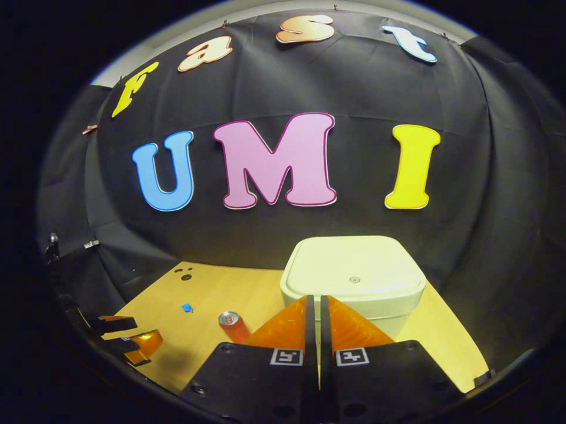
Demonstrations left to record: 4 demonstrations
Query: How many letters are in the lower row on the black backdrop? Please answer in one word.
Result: Three
Query: Could you figure out which of pixel (387, 128) and the bin lid at (353, 268) is farther away?
Result: Pixel (387, 128)
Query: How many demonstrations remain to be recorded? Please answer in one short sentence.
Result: There are 4 demonstrations left to record.
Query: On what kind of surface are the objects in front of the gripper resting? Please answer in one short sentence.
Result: The objects are resting on a light, wood-coloured tabletop.
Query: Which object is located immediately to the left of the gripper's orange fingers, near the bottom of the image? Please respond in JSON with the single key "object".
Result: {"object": "drink can"}
